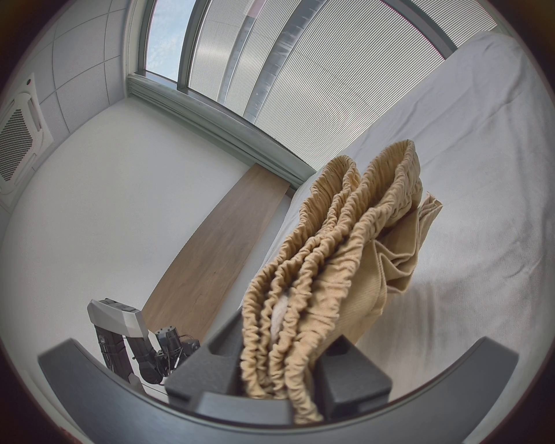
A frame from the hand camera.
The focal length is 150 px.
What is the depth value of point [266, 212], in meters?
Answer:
It's 1.192 meters away.
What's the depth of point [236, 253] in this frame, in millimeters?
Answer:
Point [236, 253] sits about 967 millimeters away.
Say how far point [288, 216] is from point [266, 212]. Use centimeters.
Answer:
Roughly 19.4 centimeters in a straight line.
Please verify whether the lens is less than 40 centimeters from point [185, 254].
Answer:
No.
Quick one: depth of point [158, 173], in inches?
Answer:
The depth is 38.8 inches.
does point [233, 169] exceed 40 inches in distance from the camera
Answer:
Yes.
